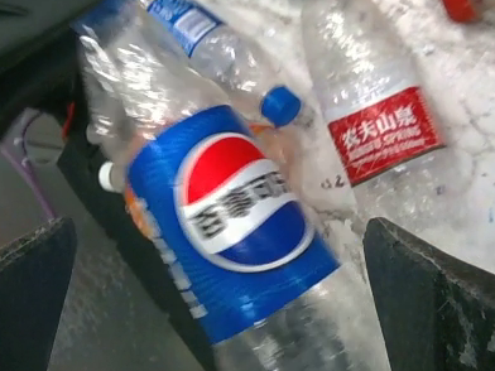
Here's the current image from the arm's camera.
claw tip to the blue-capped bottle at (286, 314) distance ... 4.5 centimeters.
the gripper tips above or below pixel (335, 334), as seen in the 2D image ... Above.
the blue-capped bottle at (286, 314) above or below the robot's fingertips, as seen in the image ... Below.
